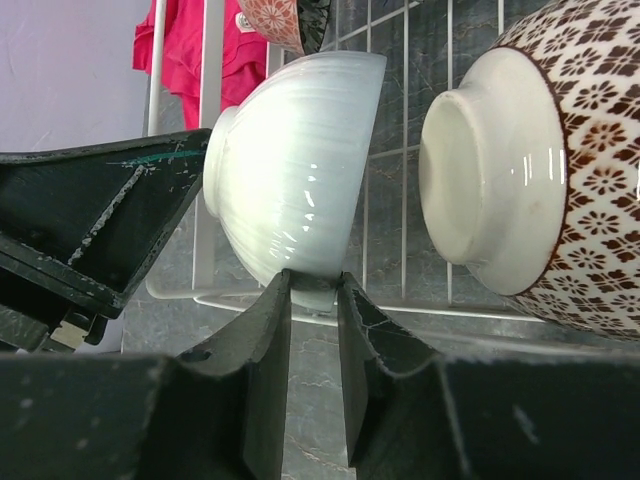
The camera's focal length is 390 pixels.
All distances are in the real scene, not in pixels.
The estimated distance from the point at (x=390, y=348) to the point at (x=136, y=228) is 0.118 metres.
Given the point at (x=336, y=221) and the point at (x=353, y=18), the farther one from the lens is the point at (x=353, y=18).
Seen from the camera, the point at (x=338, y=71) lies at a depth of 0.139 metres.
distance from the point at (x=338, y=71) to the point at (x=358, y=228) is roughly 0.162 metres
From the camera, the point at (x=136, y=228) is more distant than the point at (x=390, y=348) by 0.075 metres.
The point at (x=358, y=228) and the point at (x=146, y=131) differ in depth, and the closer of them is the point at (x=358, y=228).
